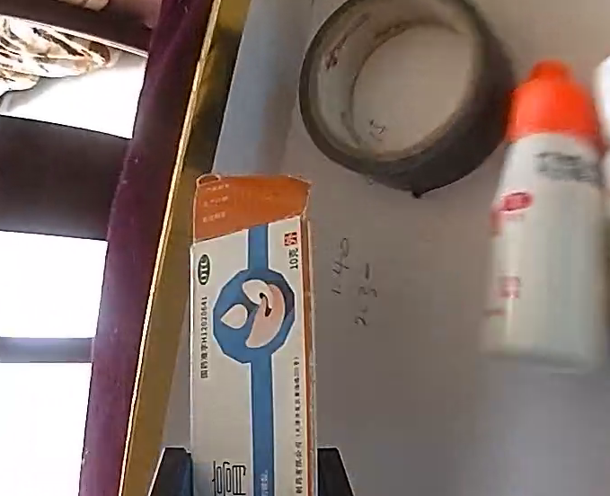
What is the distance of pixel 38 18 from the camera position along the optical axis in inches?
20.17

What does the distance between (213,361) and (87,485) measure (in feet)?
0.48

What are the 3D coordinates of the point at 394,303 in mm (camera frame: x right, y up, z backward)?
(22, -13, -133)

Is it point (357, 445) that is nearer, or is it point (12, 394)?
point (357, 445)

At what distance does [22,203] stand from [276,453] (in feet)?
1.62

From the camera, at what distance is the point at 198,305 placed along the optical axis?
0.12m

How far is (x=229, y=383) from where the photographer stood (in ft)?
0.35

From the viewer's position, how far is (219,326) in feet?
0.37

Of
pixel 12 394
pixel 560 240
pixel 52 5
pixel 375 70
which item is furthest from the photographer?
pixel 12 394

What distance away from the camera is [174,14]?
198 mm

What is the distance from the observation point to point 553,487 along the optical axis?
0.338 ft

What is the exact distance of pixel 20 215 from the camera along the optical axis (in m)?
0.50

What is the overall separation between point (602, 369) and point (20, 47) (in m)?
1.79

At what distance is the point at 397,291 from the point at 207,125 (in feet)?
0.21

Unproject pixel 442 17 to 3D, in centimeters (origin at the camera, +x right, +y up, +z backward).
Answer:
(3.4, 5.7, -12.5)

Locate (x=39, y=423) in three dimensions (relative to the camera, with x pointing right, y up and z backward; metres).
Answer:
(-0.830, -0.535, -1.528)

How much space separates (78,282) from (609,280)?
1567mm

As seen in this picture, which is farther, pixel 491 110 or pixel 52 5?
pixel 52 5

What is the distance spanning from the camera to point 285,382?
0.337 ft

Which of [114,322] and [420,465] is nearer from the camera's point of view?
[420,465]

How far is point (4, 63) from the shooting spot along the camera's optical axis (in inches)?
63.21

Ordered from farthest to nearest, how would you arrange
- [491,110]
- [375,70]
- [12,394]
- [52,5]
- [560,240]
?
[12,394] → [52,5] → [375,70] → [491,110] → [560,240]

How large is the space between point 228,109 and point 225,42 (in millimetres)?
18
